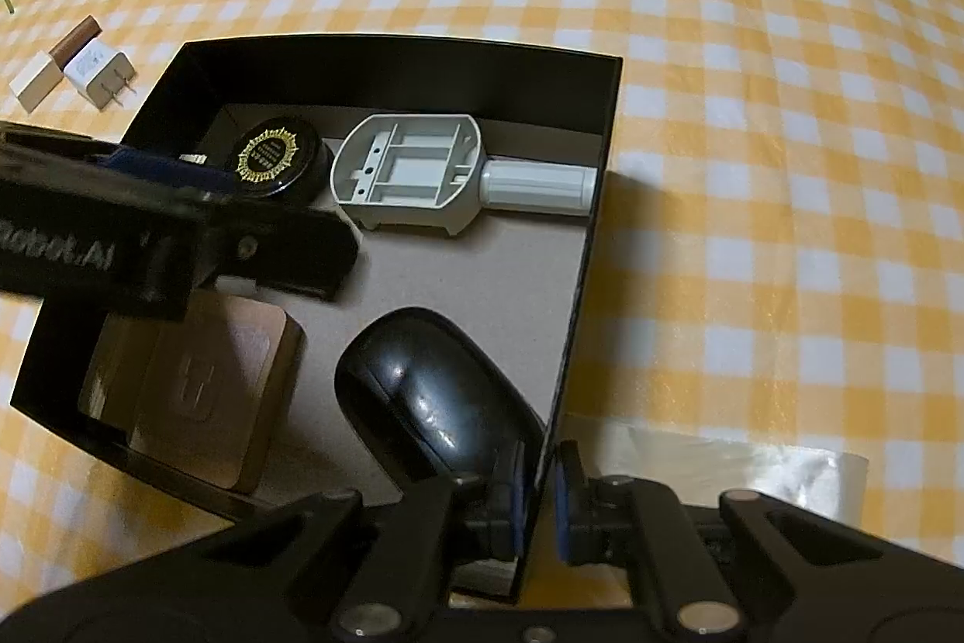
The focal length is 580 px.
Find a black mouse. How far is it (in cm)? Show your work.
Location: (421, 393)
Opposite edges: (384, 468), (499, 370)
Apparent size = √((499 − 384)² + (468 − 370)²) = 151 px
Real size ≈ 5.1 cm
Depth = focal length × real size ÷ apparent size = 580 × 5.1 ÷ 151 = 19.6 cm
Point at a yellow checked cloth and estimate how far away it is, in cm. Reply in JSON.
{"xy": [856, 246], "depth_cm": 22.8}
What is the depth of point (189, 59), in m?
0.21
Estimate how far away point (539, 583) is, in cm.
18.0
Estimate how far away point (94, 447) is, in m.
0.15
